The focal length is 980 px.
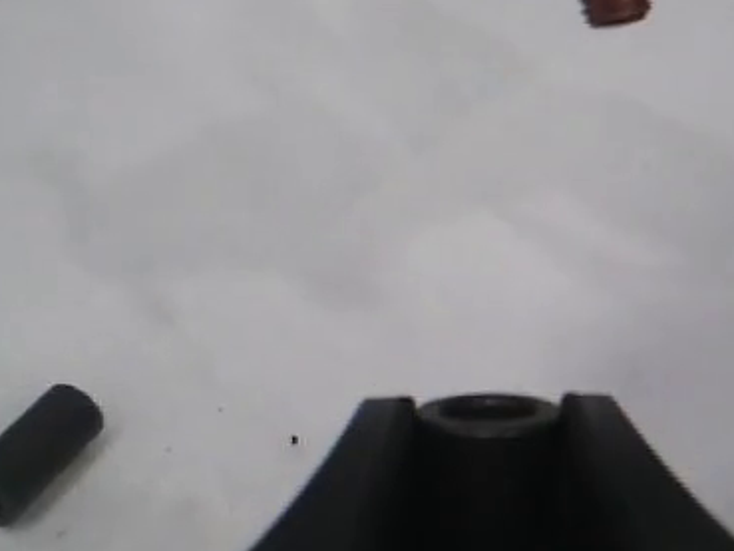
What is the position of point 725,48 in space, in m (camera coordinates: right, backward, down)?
(0.200, -0.526, -0.127)

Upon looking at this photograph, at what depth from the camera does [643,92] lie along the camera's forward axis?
48.6 centimetres

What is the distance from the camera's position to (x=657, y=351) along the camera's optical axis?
365 mm

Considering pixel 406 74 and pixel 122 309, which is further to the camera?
pixel 406 74

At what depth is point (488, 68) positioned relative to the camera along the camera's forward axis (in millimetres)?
461

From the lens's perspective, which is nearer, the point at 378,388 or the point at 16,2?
the point at 378,388

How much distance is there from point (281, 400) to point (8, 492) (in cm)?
8.1

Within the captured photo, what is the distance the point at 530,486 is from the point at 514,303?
0.257 meters

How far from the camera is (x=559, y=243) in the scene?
15.39 inches

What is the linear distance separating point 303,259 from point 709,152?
0.770ft

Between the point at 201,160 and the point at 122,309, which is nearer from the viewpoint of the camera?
the point at 122,309

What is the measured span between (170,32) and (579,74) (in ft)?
0.658

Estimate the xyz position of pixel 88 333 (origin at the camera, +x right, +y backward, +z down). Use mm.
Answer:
(-80, -300, 16)

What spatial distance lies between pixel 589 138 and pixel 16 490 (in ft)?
0.971

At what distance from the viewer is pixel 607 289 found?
382mm

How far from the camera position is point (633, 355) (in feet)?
1.185

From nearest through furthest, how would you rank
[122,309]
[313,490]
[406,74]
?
1. [313,490]
2. [122,309]
3. [406,74]

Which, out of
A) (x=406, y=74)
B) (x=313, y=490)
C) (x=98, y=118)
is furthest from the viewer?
(x=406, y=74)

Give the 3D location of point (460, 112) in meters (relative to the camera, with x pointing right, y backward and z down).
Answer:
(0.041, -0.432, -0.073)

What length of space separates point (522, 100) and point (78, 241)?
22.0cm

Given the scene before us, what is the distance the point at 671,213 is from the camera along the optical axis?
0.427m

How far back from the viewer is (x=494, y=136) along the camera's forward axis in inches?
16.82

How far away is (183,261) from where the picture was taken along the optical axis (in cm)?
32.9
